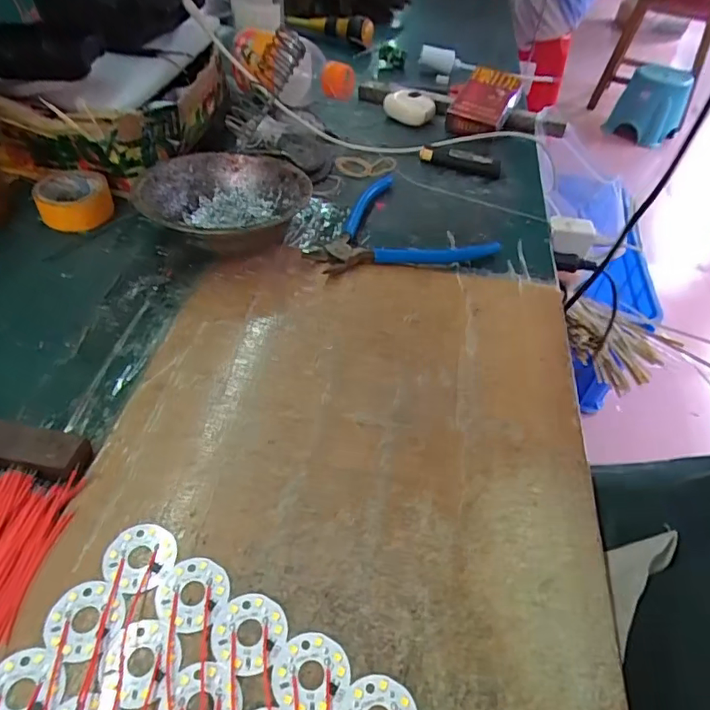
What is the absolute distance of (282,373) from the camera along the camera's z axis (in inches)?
12.68

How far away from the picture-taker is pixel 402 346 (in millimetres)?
348

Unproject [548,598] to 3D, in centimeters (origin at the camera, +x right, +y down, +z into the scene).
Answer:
(8.8, 11.1, 24.1)

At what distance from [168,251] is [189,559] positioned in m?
0.24

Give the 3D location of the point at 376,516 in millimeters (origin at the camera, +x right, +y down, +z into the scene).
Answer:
(11, 80, 263)

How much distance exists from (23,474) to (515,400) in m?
0.27

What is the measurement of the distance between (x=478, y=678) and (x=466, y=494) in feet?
0.28

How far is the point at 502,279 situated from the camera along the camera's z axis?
40.2cm

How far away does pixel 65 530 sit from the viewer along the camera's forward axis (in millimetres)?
246

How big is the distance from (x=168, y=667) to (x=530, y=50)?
247.7cm

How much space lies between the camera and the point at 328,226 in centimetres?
43.8

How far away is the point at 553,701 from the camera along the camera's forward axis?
214 millimetres

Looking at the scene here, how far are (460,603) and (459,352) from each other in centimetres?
15.9

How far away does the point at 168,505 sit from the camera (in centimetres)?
25.8

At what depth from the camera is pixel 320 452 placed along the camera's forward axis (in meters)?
0.28

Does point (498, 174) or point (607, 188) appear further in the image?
point (607, 188)

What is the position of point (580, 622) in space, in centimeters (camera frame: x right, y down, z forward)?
(10.0, 11.9, 23.5)

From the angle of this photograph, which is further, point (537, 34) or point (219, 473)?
point (537, 34)

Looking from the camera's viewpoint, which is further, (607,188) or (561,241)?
(607,188)

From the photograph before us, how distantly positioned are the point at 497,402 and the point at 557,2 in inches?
98.36

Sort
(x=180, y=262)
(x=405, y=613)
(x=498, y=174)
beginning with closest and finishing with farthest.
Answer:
(x=405, y=613)
(x=180, y=262)
(x=498, y=174)

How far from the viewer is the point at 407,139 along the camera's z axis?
0.55 meters

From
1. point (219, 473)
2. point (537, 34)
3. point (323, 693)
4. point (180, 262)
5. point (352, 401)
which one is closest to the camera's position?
point (323, 693)
